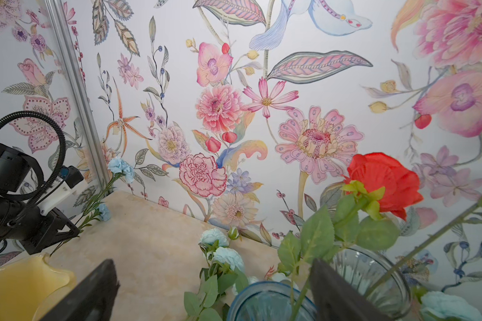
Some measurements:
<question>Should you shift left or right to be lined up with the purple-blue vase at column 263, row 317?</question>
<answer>right</answer>
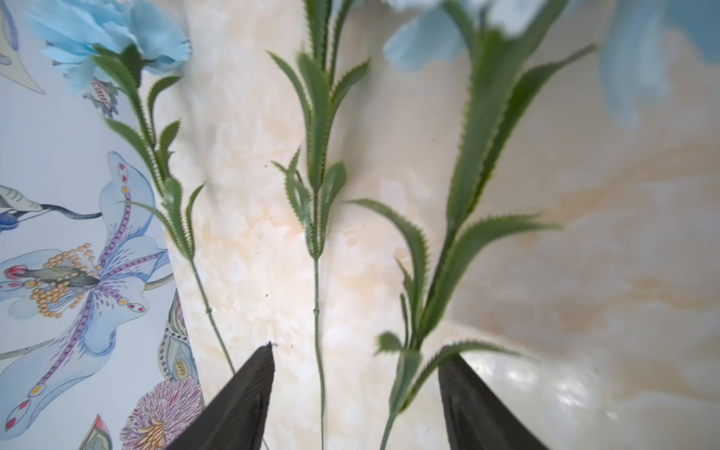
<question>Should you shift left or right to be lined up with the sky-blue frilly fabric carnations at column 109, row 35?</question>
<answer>left</answer>
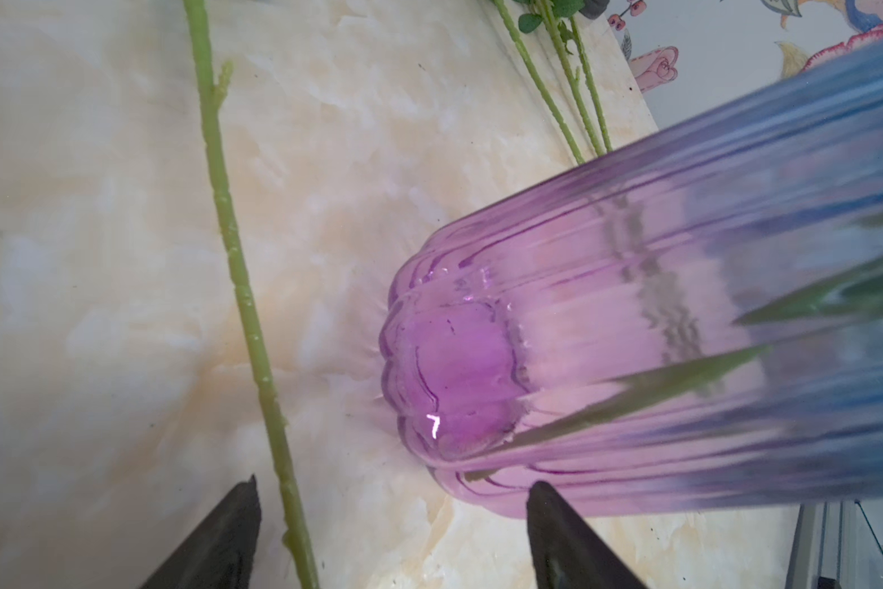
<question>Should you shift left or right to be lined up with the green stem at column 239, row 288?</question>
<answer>left</answer>
